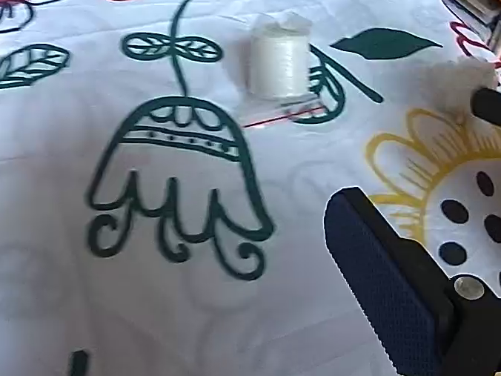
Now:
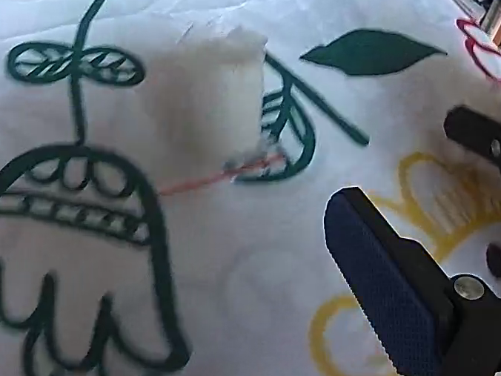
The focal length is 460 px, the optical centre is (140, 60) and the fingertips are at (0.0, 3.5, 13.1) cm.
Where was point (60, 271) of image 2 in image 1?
[179, 177]
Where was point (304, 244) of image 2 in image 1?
[340, 161]
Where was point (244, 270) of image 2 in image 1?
[303, 175]
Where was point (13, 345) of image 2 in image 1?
[150, 227]
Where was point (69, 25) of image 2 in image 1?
[163, 22]
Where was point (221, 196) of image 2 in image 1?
[283, 129]
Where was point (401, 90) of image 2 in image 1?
[405, 69]
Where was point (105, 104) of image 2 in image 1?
[198, 73]
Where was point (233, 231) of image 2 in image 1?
[294, 150]
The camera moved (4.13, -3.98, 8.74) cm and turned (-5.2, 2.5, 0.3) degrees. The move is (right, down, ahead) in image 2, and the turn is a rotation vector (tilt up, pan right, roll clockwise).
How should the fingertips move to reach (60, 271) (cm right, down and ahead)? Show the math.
Same point in image 1: (179, 177)
Lens distortion: too large to triangulate
Depth ≈ 15.9 cm
Right of the camera ≈ -3.0 cm
Down from the camera ≈ 8.0 cm
From the fingertips = (right, down, depth) - fingertips = (-3.0, 8.0, 15.9) - (0.0, 3.5, 13.1) = (-3.0, 4.5, 2.8) cm
Would closing now pinch that exact spot? no
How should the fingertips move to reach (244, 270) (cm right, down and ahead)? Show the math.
Same point in image 1: (303, 175)
Lens distortion: significant, but it mostly cancels in the depth
Without the rotation = (303, 175) rotated by (5.2, -2.5, -0.3) degrees = (279, 129)
Parallax in y = 129 - 270 = -141 px
Pixels from centre = 129 - 60 = 69 px
Depth = (focal length · move down - pixels from centre · move ahead) / parallax = (460 · (-3.98) - 69 · 8.74) / (-141) = (-1830.8 - 603.06) / (-141) = -2433.86 / (-141) = 17.3 cm
Right of the camera ≈ 4.3 cm
Down from the camera ≈ 8.8 cm
From the fingertips = (right, down, depth) - fingertips = (4.3, 8.8, 17.3) - (0.0, 3.5, 13.1) = (4.3, 5.3, 4.2) cm
Would closing now pinch that exact spot? no
